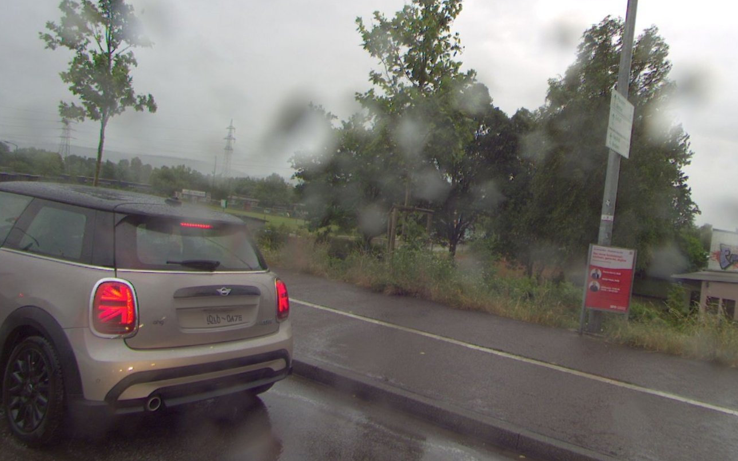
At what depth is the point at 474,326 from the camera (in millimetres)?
7632

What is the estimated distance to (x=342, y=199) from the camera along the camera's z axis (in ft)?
143

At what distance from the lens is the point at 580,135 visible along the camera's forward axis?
32514mm

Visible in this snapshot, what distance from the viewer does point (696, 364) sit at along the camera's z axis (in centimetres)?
656

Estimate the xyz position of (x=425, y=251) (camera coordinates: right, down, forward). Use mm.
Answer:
(1149, 402, 11299)

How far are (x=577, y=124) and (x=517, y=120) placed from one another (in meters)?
7.24

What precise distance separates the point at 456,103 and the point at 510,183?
26878 millimetres

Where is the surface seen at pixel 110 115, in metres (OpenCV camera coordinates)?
(-7.87, -3.42, 18.51)

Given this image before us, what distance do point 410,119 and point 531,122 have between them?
29519 mm

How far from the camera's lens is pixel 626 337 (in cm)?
722

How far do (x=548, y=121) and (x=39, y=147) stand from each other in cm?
2495

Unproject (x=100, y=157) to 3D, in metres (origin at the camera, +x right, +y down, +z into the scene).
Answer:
(-8.08, -2.14, 18.33)

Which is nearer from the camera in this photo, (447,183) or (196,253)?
(196,253)

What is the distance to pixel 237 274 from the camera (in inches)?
156

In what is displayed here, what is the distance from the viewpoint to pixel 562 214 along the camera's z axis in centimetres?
3185

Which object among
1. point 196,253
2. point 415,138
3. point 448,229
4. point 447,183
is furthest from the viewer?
point 447,183

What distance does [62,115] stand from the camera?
18.6 m

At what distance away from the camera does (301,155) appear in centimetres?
4388

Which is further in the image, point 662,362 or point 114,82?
point 114,82

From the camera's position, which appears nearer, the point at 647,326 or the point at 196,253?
the point at 196,253

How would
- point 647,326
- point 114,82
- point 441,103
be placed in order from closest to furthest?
point 647,326 < point 441,103 < point 114,82

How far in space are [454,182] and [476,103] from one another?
31.9 metres

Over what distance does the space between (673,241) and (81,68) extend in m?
42.3
